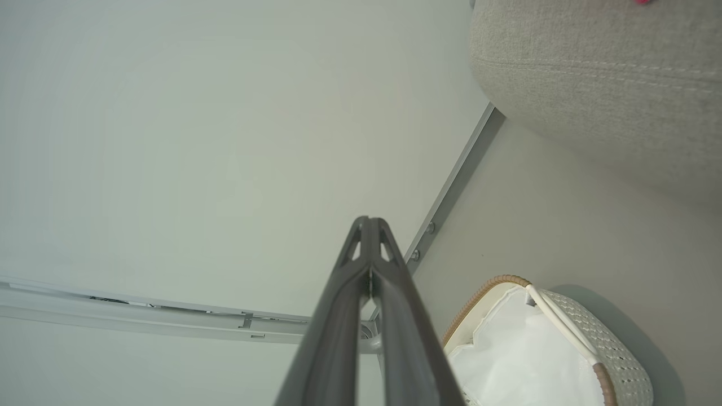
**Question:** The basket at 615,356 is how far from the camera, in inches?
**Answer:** 11.6 inches.

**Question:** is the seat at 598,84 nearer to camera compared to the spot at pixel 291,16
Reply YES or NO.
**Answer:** YES.

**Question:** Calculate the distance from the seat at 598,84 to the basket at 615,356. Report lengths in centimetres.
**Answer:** 30.5 centimetres.

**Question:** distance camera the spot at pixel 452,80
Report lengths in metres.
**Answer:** 0.591 metres.

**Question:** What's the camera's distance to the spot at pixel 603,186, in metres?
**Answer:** 0.435 metres.

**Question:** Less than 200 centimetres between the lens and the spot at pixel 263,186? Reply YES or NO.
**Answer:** YES.

